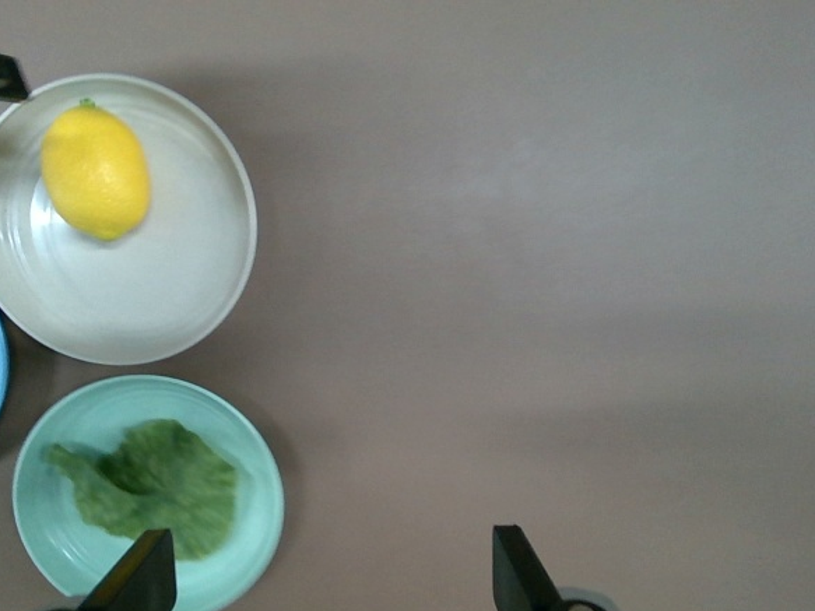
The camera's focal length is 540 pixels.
Lining up with the lemon near <95, 175> — what's the left/right and up/down move for the gripper? Measure in cm. -> left: 16.5; up: 14.2
Sideways, where's the crinkled green lettuce leaf near <164, 481> compared to the fingertips? Measure in cm. -> left: 14.6
Horizontal alignment with the mint green plate near <70, 551> requires moving which way, left or right? -> left
Along the gripper's pointing direction, how far is the fingertip plane from the lemon near <95, 175>? Measure in cm. -> 20.2
In the eye-in-hand camera, how far vertically is the mint green plate near <70, 551> from the gripper's approach line? Measure in cm. -> down: 13.5
Quick check: fingertips to the crinkled green lettuce leaf near <164, 481>, along the approach axis, how far? Measure in cm. -> 24.6
Give me the depth of the mint green plate near <70, 551>. Measure in cm. -> 41.8
